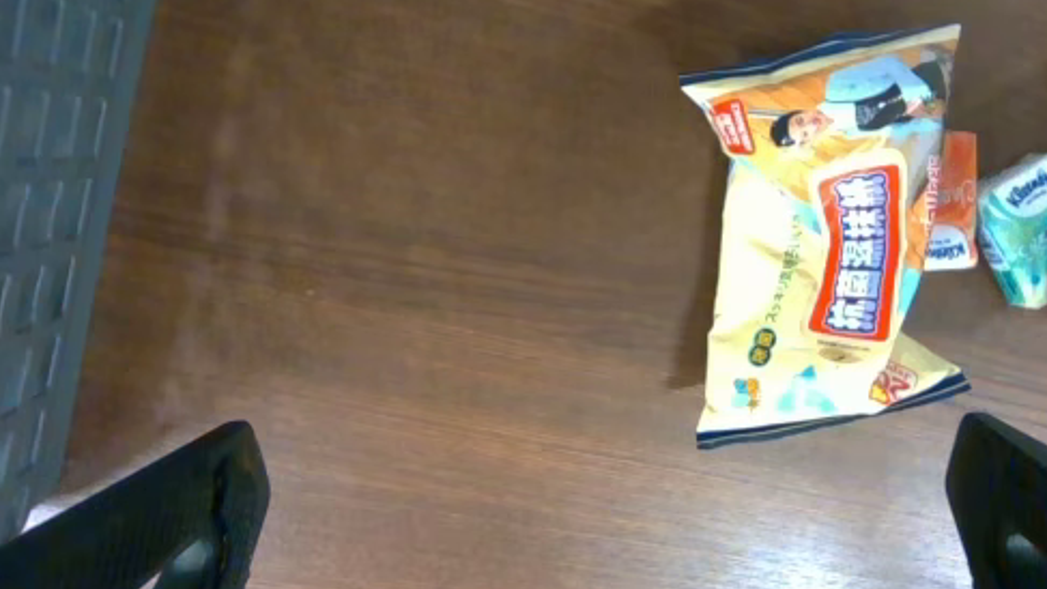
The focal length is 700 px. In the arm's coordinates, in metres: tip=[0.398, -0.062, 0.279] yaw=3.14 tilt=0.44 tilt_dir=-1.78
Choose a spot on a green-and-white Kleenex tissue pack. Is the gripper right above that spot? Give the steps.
Green-and-white Kleenex tissue pack: at (1037, 233)
Spot straight below the gripper: (560, 256)
Error right in the image ≈ 0.260 m
Error up in the image ≈ 0.015 m
Image right, in the arm's axes = (cos(yaw), sin(yaw)) = (cos(3.14), sin(3.14)) = (-1.000, 0.002)
Image up, in the arm's axes = (-sin(yaw), cos(yaw)) = (-0.002, -1.000)
Move = error right × image right + error up × image up = 0.260 × (-1.000, 0.002) + 0.015 × (-0.002, -1.000) = (-0.260, -0.014) m
New position = tip + move = (0.398, -0.062) + (-0.260, -0.014) = (0.138, -0.076) m
Distance to move = √((-0.260)² + (-0.014)²) = 0.260 m
Lined up (within 0.02 m)? 0.260 ≥ 0.02, so no
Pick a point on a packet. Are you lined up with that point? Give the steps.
Packet: at (951, 252)
Spot straight below the gripper: (560, 256)
Error right in the image ≈ 0.210 m
Error up in the image ≈ 0.004 m
Image right, in the arm's axes = (cos(yaw), sin(yaw)) = (cos(3.14), sin(3.14)) = (-1.000, 0.002)
Image up, in the arm's axes = (-sin(yaw), cos(yaw)) = (-0.002, -1.000)
Move = error right × image right + error up × image up = 0.210 × (-1.000, 0.002) + 0.004 × (-0.002, -1.000) = (-0.210, -0.004) m
New position = tip + move = (0.398, -0.062) + (-0.210, -0.004) = (0.188, -0.066) m
Distance to move = √((-0.210)² + (-0.004)²) = 0.210 m
Lined up (within 0.02 m)? 0.210 ≥ 0.02, so no
